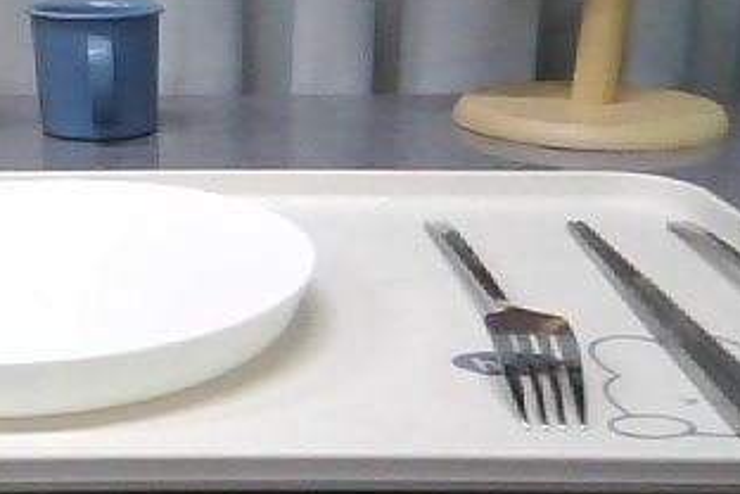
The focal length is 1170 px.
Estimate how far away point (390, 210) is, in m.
0.502
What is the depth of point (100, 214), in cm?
45.4
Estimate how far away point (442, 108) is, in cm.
78.0
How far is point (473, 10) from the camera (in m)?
0.755
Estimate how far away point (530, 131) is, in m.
0.628
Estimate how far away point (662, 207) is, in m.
0.492
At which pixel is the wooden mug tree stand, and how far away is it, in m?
(594, 115), 0.662 m
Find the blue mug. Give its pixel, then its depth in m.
(98, 55), 0.605 m
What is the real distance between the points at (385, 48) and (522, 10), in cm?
10.6
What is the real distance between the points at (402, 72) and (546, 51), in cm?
11.1
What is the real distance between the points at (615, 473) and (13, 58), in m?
0.599
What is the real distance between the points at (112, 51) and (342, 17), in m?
0.204
